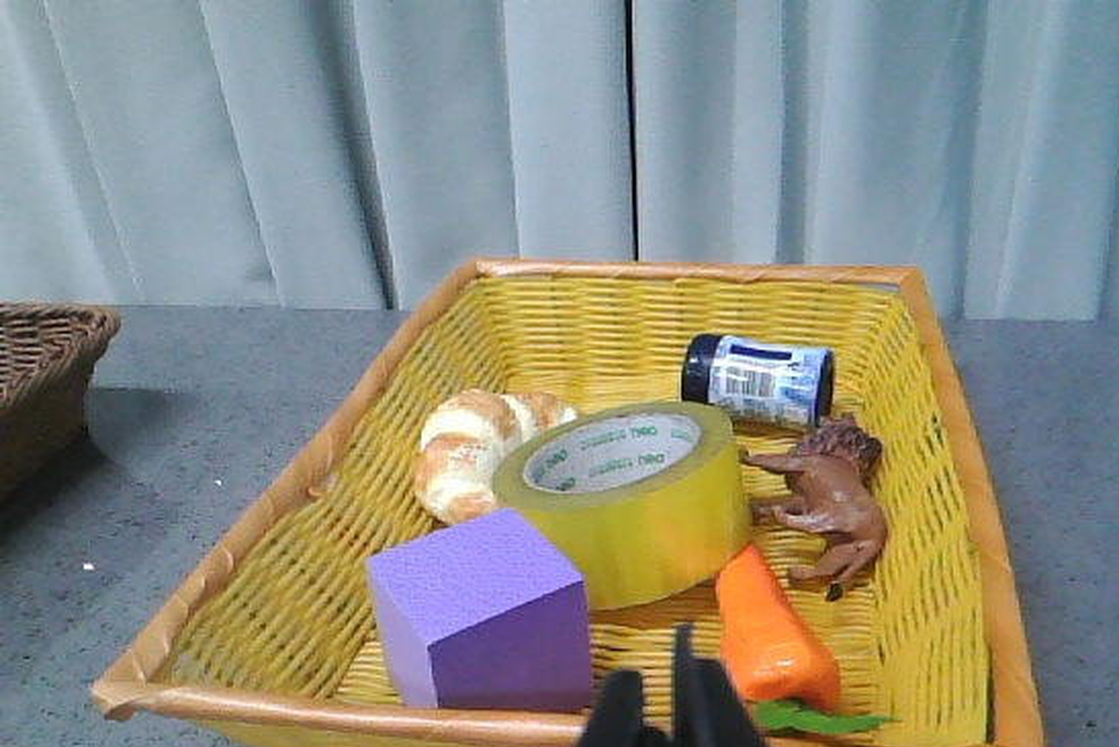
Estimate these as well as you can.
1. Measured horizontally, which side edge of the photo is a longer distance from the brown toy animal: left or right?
left
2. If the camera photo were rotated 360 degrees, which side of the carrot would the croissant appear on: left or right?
left
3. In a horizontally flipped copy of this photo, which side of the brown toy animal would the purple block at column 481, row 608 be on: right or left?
right
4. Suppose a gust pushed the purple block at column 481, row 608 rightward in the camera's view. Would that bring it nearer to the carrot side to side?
yes
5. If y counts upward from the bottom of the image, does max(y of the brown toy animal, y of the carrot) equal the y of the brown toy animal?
yes
